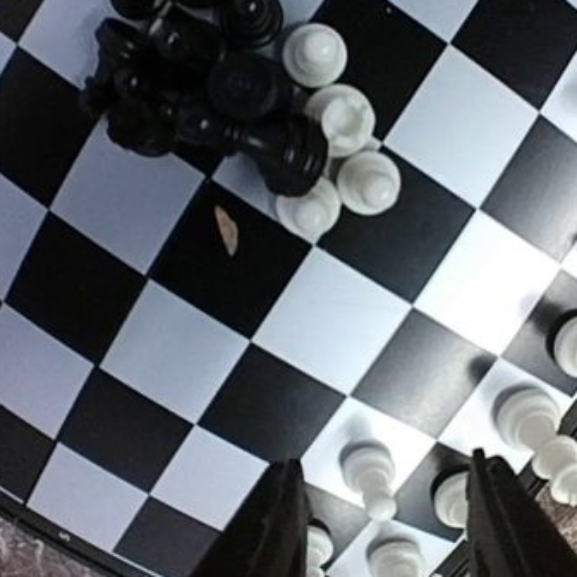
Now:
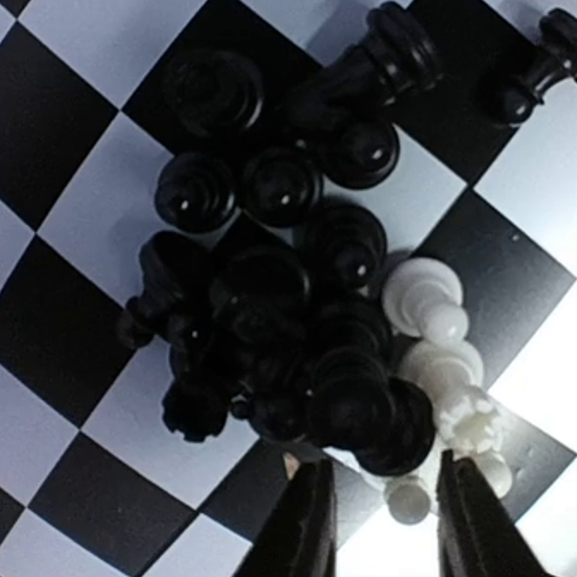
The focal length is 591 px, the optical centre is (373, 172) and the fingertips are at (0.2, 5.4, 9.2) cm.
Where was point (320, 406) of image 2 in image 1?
[218, 79]
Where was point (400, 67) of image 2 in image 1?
out of view
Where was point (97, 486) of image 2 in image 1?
[63, 262]
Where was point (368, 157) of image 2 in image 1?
out of view
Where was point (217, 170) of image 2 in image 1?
out of view
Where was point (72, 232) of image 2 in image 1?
[45, 39]
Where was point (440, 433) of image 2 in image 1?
[328, 140]
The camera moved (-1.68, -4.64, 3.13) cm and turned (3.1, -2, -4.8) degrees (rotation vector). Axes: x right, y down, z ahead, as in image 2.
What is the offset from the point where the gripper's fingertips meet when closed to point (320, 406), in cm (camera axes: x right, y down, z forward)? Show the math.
Same point in image 1: (218, 79)
Lens distortion: large, but it mostly cancels out here
With the camera's turn undone = (218, 79) rotated by (-3.1, 2, 4.8) degrees = (248, 101)
Disparity in y = 101 - 406 = -305 px
Pixels from centre = 101 - 172 = -71 px
Depth = (focal length * move down - pixels from centre * move ahead) / disparity = (591 * (-4.64) - (-71) * 3.13) / (-305) = (-2742.24 - (-222.23)) / (-305) = -2520.01 / (-305) = 8.3 cm
Right of the camera ≈ -0.8 cm
Down from the camera ≈ 3.5 cm
From the fingertips = (right, down, depth) - fingertips = (-0.8, 3.5, 8.3) - (0.2, 5.4, 9.2) = (-1.0, -1.9, -0.9) cm
Would the fingertips close on that exact spot? no
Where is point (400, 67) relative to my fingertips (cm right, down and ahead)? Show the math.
Same point in image 1: out of view, so can't triangulate
Depth by eye ≈ 10.0 cm
Right of the camera = (x - centre x) * depth / focal length = (400 - 373) * 10.0 / 591 = 0.5 cm
Down from the camera = (y - centre y) * depth / focal length = (67 - 172) * 10.0 / 591 = -1.8 cm
From the fingertips = (right, down, depth) - fingertips = (0.5, -1.8, 10.0) - (0.2, 5.4, 9.2) = (0.3, -7.2, 0.8) cm
Would the fingertips close on that exact spot? no
